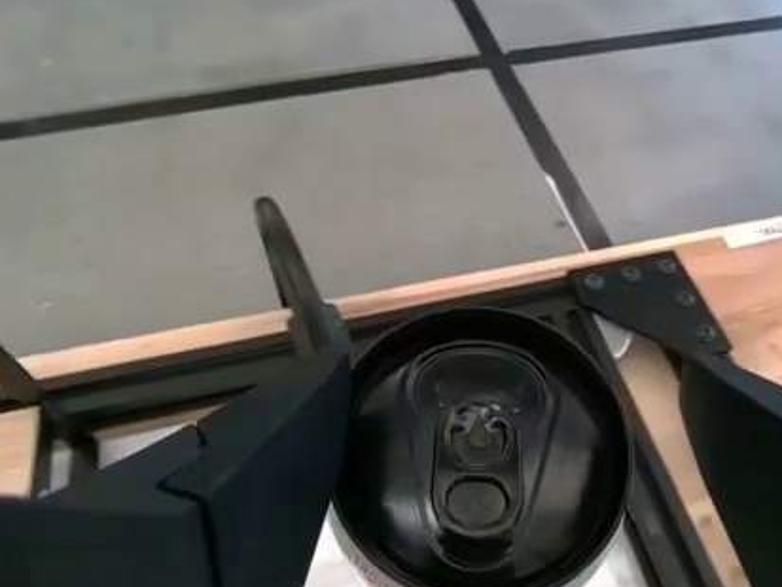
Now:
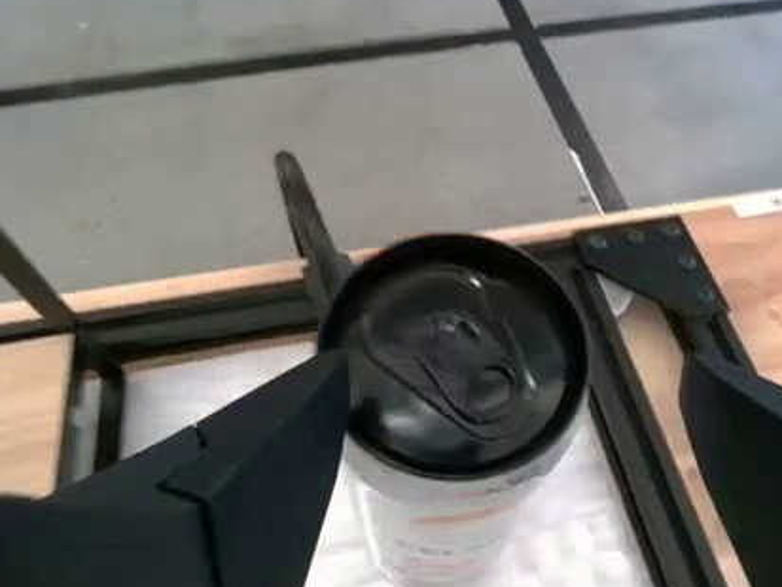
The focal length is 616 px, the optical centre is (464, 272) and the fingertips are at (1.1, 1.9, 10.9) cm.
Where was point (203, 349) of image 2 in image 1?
[181, 412]
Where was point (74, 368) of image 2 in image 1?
[41, 441]
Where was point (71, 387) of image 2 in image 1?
[37, 461]
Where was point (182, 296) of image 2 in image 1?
[156, 357]
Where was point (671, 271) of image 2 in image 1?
[669, 309]
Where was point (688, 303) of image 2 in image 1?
[689, 343]
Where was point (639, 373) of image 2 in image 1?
[643, 417]
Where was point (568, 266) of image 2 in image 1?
[565, 307]
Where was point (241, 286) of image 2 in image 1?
[220, 344]
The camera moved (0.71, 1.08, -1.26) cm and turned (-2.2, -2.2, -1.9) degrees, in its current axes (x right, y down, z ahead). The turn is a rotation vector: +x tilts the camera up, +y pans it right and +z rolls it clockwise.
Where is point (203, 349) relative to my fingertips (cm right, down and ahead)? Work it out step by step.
In image 1: (181, 412)
Lens distortion: small
With the camera's turn undone = (181, 412) rotated by (2.2, 2.2, 1.9) degrees = (207, 376)
Shift in y = 376 - 349 = 27 px
Pixels from centre = 376 - 272 = 104 px
Depth = (focal length * move down - pixels from centre * move ahead) / shift = (616 * 1.08 - 104 * (-1.26)) / 27 = (665.28 - (-131.04)) / 27 = 796.32 / 27 = 29.5 cm
Right of the camera = (x - centre x) * depth / focal length = (203 - 464) * 29.5 / 616 = -12.5 cm
Down from the camera = (y - centre y) * depth / focal length = (349 - 272) * 29.5 / 616 = 3.7 cm
From the fingertips = (right, down, depth) - fingertips = (-12.5, 3.7, 29.5) - (1.1, 1.9, 10.9) = (-13.6, 1.8, 18.6) cm
Would closing now pinch that exact spot? no
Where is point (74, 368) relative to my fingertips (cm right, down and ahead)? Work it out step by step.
In image 1: (41, 441)
Lens distortion: small
With the camera's turn undone = (41, 441) rotated by (2.2, 2.2, 1.9) degrees = (74, 399)
Shift in y = 399 - 368 = 31 px
Pixels from centre = 399 - 272 = 127 px
Depth = (focal length * move down - pixels from centre * move ahead) / shift = (616 * 1.08 - 127 * (-1.26)) / 31 = (665.28 - (-160.02)) / 31 = 825.3 / 31 = 26.6 cm
Right of the camera ≈ -17.0 cm
Down from the camera ≈ 4.2 cm
From the fingertips = (right, down, depth) - fingertips = (-17.0, 4.2, 26.6) - (1.1, 1.9, 10.9) = (-18.1, 2.3, 15.7) cm
Would closing now pinch that exact spot? no
